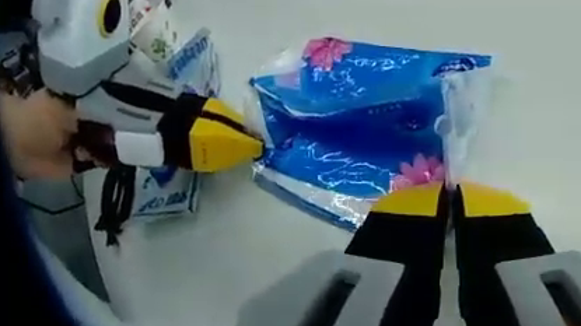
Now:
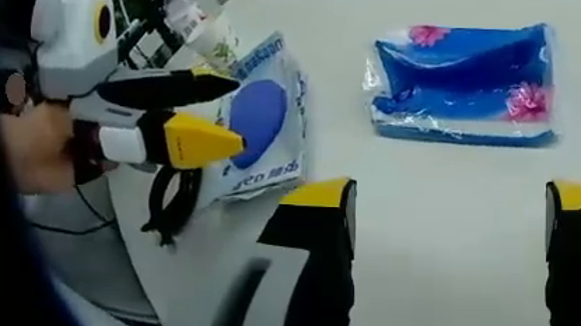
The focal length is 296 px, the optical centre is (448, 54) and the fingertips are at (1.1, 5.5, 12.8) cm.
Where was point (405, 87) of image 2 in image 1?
[287, 135]
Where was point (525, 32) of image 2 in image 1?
[421, 85]
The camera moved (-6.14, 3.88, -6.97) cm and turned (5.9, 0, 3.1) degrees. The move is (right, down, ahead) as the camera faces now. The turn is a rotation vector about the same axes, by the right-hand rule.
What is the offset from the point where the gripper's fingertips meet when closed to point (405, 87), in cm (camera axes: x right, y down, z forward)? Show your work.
Match in image 1: (287, 135)
Lens distortion: too large to triangulate
Depth ≈ 22.1 cm
Right of the camera = (x - centre x) × depth / focal length = (405 - 448) × 22.1 / 296 = -3.2 cm
Down from the camera = (y - centre y) × depth / focal length = (87 - 54) × 22.1 / 296 = 2.5 cm
Offset = (right, down, depth) - fingertips = (-3.2, 2.5, 22.1) - (1.1, 5.5, 12.8) = (-4.3, -3.0, 9.3) cm
Is that point where the fingertips would close? no
